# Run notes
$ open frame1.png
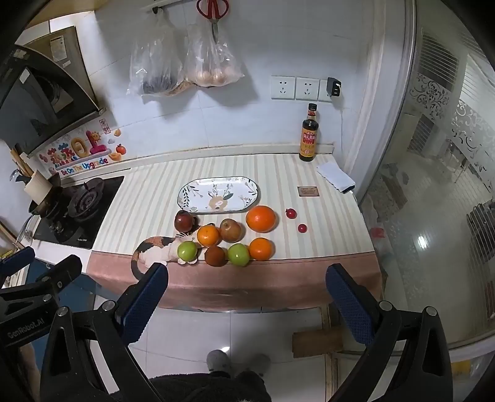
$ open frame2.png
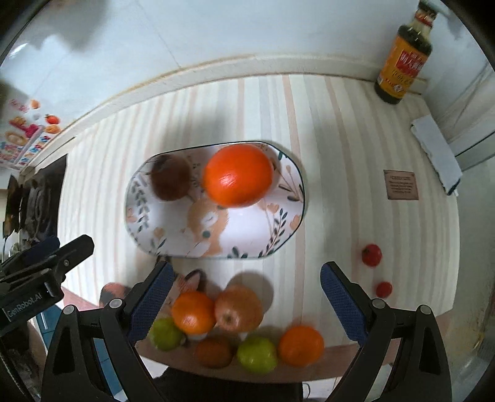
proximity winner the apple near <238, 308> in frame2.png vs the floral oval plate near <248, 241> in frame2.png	The apple.
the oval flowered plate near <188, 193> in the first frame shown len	28.6 cm.
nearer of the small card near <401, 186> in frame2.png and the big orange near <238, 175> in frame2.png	The big orange.
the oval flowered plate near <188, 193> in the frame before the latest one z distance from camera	67.4 cm.
